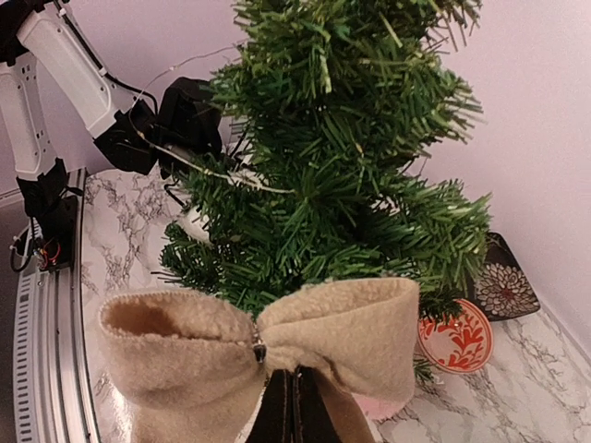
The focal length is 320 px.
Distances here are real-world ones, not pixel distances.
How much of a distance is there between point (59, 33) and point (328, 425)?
0.414 m

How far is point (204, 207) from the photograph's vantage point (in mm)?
205

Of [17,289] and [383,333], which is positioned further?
[17,289]

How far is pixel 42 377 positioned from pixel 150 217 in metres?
0.337

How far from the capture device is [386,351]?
80 mm

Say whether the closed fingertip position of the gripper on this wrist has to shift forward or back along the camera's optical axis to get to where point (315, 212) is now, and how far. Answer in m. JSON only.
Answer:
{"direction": "forward", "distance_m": 0.073}

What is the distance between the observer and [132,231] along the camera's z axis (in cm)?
52.0

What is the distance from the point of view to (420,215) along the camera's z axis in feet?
0.522

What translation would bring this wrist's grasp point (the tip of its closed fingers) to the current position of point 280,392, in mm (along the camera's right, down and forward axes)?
(-3, -6, -18)

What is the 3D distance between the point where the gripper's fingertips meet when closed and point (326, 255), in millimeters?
83

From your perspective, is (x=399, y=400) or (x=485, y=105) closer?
(x=399, y=400)

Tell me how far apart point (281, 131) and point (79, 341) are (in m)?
0.409

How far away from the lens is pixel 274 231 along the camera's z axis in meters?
0.184

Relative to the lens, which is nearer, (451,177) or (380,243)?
(380,243)

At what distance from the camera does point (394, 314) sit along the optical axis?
7.8cm

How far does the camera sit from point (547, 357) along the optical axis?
1.196 ft

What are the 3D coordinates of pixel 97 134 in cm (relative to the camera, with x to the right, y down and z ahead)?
(-22.9, -10.3, 32.8)

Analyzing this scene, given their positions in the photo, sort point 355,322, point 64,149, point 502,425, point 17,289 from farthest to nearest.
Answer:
point 64,149 → point 17,289 → point 502,425 → point 355,322

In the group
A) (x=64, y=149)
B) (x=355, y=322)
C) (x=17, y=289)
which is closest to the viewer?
(x=355, y=322)

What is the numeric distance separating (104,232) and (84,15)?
1.438 feet

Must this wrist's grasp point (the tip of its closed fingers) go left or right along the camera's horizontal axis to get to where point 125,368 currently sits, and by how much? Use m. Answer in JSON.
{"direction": "left", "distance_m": 0.044}

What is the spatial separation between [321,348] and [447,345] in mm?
395

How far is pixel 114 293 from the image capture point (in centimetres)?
42.1

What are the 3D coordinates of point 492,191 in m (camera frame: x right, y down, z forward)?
(0.408, -0.056, 0.542)

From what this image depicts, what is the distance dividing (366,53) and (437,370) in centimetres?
40.4

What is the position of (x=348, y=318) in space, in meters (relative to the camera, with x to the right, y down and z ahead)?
(0.015, 0.025, 0.077)

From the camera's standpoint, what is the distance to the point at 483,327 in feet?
1.178
